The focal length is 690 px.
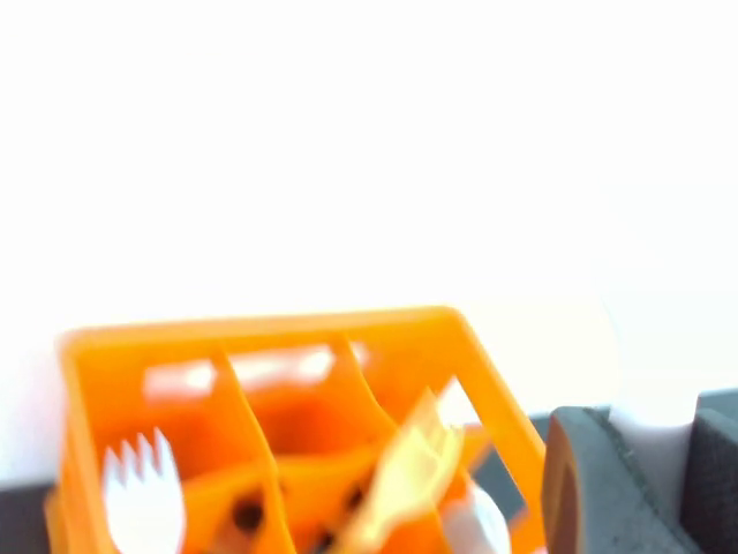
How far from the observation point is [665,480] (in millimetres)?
110

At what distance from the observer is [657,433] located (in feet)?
0.360

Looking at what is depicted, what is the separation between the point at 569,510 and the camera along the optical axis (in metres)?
0.097

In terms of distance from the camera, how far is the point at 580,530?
7.9 cm

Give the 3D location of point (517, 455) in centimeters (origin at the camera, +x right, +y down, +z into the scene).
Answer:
(8.5, 9.4, 38.9)

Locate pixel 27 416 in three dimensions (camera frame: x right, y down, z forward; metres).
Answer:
(-0.175, 0.067, 0.364)

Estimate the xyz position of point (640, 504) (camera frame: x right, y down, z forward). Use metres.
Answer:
(0.032, 0.026, 0.082)

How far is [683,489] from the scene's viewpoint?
107 mm

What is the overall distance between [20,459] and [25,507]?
0.091 ft

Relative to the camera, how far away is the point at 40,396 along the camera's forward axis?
0.363 metres

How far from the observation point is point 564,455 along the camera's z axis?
0.335 feet

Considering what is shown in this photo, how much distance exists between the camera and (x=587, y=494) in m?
0.085

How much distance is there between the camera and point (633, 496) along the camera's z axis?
0.084 metres
